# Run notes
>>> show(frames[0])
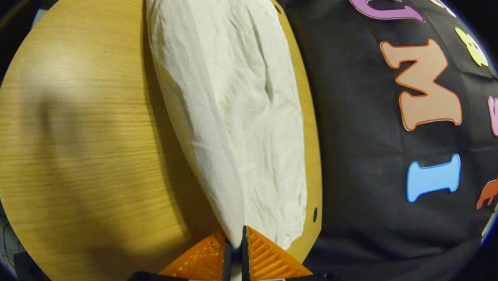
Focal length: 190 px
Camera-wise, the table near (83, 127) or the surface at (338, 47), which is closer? table near (83, 127)
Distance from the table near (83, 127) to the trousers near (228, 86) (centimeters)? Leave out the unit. 14.8
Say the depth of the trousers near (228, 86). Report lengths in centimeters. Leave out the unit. 19.0
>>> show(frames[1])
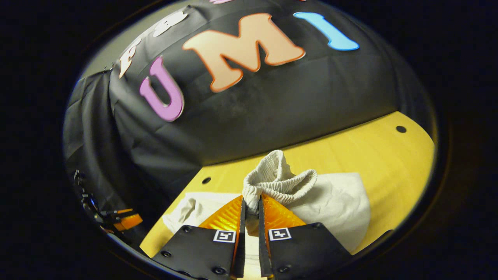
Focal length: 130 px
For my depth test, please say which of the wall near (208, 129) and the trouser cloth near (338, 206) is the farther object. wall
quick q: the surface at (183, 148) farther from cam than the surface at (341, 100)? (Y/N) Y
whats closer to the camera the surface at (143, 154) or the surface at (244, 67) surface at (244, 67)
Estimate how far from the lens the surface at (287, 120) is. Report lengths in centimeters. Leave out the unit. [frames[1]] 44.2
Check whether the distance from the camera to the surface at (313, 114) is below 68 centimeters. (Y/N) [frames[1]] Y
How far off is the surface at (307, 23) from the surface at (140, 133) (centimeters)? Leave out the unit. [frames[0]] 88.6
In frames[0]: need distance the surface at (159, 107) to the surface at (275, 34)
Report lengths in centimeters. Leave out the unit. 38.8
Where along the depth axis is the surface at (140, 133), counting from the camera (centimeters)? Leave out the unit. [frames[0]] 10.1
